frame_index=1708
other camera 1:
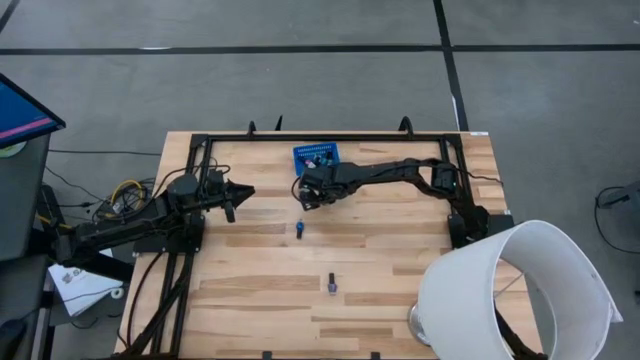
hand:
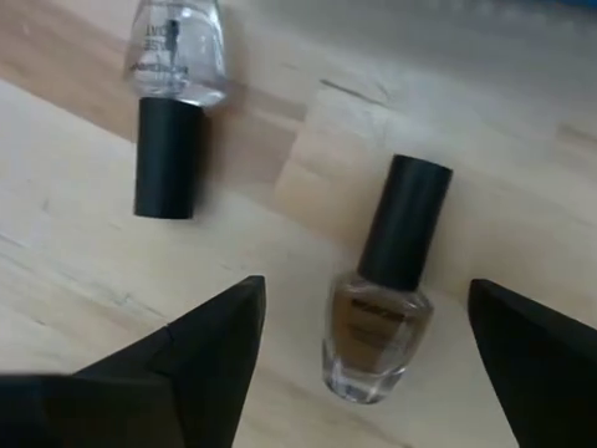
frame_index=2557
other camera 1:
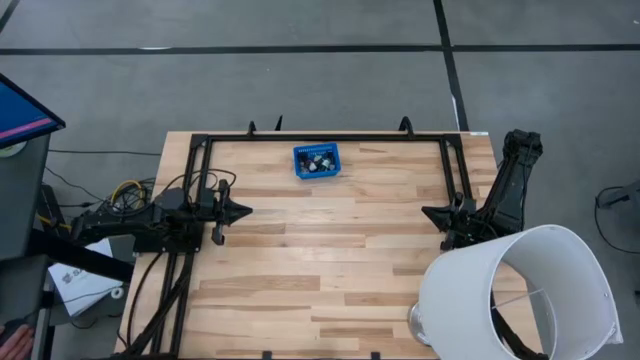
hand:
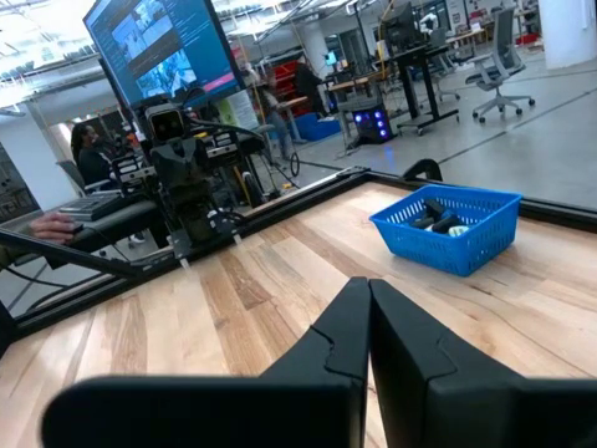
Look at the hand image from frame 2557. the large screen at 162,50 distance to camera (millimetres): 1177
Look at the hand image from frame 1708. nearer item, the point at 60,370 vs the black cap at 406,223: black cap at 406,223
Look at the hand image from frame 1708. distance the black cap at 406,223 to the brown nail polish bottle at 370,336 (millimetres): 30
